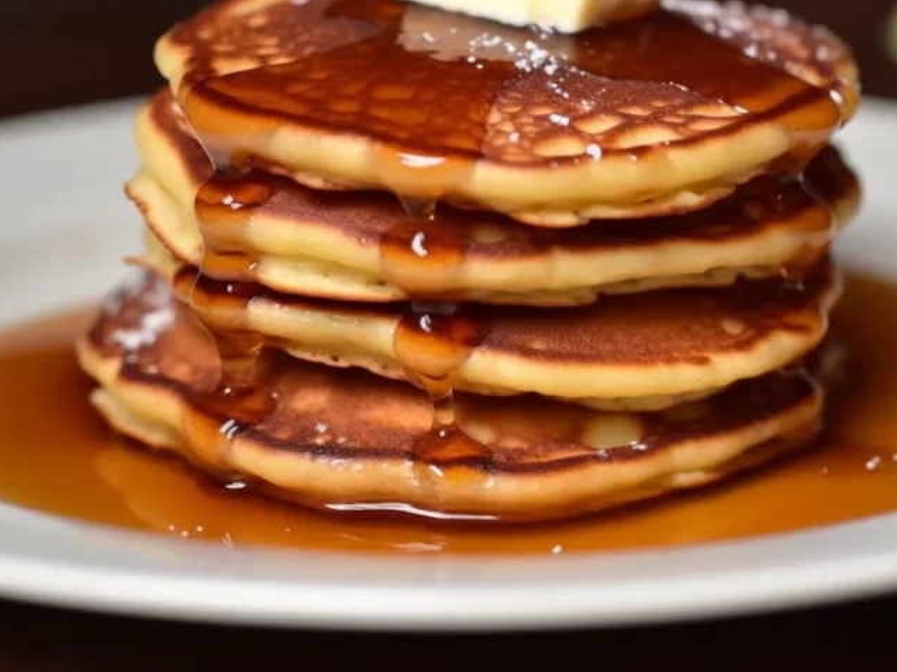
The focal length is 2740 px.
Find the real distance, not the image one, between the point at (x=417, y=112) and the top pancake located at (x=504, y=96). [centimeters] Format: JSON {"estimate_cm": 1.5}
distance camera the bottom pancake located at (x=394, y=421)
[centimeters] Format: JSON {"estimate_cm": 40.3}
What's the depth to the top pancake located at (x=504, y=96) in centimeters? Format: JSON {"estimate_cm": 40.0}
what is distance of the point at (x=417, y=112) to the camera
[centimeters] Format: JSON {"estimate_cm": 39.3}
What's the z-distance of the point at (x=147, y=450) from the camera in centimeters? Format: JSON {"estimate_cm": 42.9}
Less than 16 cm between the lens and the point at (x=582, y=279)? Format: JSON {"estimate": false}
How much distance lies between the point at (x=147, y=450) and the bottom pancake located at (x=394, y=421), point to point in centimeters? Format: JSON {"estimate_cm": 4.8}
